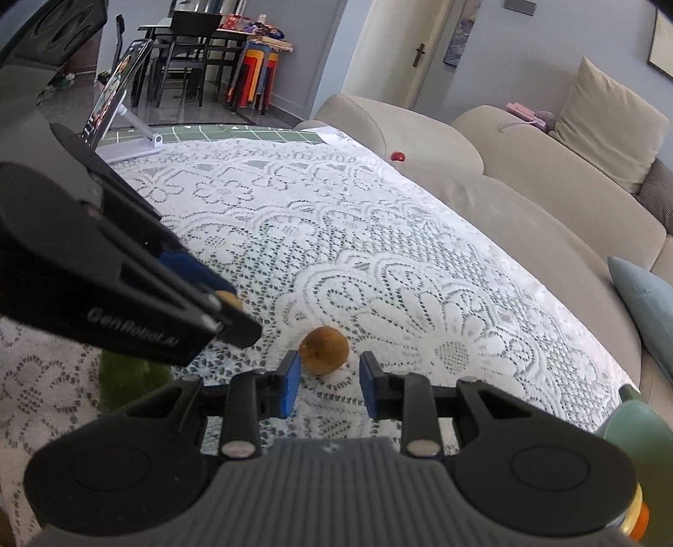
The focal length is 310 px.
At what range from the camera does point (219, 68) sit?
2847 millimetres

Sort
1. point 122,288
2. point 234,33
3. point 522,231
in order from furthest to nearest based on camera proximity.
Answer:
point 234,33, point 522,231, point 122,288

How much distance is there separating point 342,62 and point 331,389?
2.41m

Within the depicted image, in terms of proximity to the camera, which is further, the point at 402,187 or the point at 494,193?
the point at 494,193

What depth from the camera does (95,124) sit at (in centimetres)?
26.0

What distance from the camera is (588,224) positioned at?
0.80 m

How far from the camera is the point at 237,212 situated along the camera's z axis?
0.29 meters

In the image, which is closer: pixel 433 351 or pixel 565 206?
pixel 433 351

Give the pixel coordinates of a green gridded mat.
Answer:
(253, 136)

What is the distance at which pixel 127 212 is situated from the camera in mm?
126

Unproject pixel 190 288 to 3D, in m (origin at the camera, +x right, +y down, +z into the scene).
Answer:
(-0.051, 0.002, 0.105)

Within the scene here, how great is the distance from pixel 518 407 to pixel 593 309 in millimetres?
517

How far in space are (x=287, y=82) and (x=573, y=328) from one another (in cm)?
263.6

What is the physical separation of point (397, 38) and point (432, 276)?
2711 millimetres

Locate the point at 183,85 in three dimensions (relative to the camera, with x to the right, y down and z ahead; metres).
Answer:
(-1.596, -2.125, 2.623)

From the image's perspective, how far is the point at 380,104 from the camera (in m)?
0.83

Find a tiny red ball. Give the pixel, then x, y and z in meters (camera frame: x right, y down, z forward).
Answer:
(398, 157), at (0.163, -0.311, 0.723)

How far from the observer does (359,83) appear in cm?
217.9

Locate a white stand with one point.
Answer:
[132,149]

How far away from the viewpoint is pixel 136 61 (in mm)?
236
